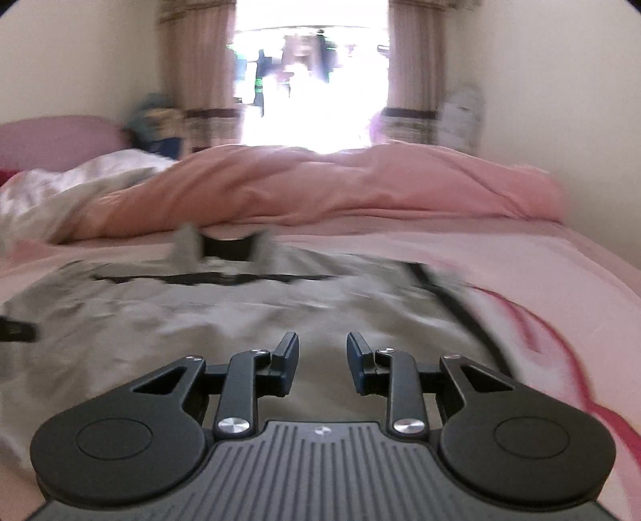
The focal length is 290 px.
(1) How far does the spot at pixel <560, 390> lie from the point of view of this shot? In meters, please. Answer in JSON.
Solution: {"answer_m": 0.183}
(2) camera to the spot at pixel <304, 164> distance pls
In meters, please. Answer in JSON.
Solution: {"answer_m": 0.712}
(3) What's the as-the-crow-flies distance from the spot at pixel <431, 230> to the spot at pixel <304, 164>? In meters, please. Answer in JSON.
Solution: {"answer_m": 0.350}
